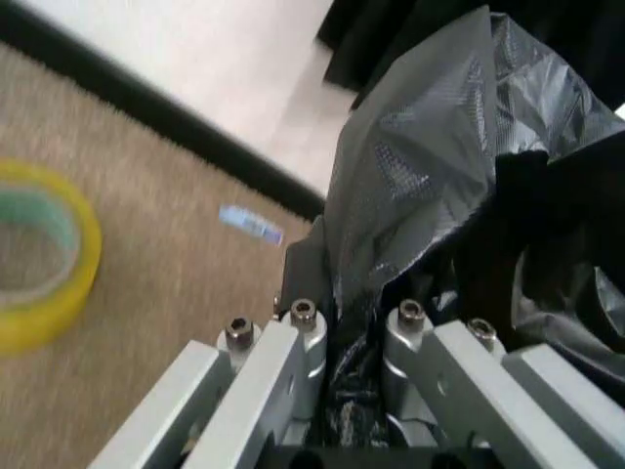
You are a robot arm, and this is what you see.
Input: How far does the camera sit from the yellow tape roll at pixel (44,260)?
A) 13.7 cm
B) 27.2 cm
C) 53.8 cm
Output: B
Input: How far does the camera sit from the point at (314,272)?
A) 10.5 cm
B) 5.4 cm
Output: A
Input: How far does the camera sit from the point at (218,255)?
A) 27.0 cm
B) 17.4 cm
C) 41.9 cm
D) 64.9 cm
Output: C
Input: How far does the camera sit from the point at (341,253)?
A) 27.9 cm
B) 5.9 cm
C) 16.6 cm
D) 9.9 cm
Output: D
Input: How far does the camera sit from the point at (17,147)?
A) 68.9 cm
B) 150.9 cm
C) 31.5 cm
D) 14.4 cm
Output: C
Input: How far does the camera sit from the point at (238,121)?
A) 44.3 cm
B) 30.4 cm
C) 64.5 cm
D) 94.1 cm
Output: A
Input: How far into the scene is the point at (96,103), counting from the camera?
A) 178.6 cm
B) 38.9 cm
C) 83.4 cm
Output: B
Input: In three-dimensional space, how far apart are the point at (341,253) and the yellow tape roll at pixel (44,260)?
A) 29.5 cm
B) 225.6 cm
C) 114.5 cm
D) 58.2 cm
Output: A
